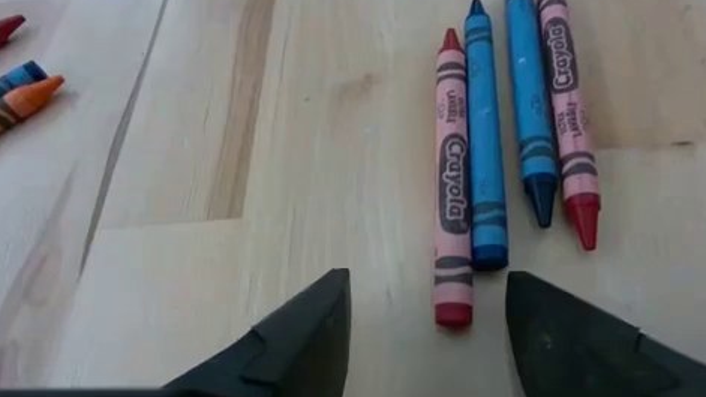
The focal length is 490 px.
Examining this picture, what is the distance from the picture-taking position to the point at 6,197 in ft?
0.507

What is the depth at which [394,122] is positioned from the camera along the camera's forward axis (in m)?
0.142

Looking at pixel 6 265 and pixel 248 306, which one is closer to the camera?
pixel 248 306

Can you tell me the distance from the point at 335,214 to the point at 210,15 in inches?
3.96

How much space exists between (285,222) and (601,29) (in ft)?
0.368

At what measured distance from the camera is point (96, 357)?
12.2cm

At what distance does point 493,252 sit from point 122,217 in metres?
0.103

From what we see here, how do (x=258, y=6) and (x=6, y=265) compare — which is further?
(x=258, y=6)

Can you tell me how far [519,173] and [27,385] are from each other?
0.133m

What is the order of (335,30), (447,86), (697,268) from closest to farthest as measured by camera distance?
1. (697,268)
2. (447,86)
3. (335,30)

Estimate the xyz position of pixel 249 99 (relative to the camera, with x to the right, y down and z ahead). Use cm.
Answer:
(-3.2, -3.1, 15.7)

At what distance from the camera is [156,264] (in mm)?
132

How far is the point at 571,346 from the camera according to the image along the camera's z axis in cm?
7.4

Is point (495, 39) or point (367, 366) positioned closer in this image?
point (367, 366)

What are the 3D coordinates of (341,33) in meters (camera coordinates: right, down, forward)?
(-0.004, -0.055, 0.165)

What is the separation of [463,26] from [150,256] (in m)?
0.117

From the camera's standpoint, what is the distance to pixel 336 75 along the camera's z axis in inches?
6.11

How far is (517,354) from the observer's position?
0.313 feet

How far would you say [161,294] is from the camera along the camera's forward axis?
0.418 ft

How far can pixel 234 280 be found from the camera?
0.125 meters

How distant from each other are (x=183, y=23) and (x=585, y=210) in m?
0.152

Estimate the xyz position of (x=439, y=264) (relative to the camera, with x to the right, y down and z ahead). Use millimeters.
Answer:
(20, 15, 110)

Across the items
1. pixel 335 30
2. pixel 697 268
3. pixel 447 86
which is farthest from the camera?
pixel 335 30
